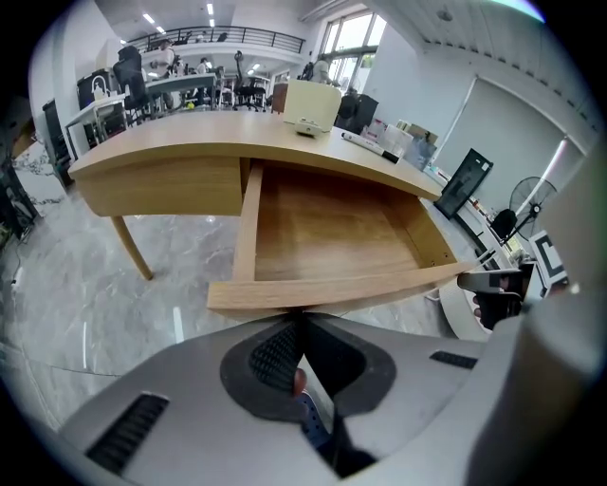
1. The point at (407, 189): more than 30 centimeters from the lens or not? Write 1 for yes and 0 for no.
0
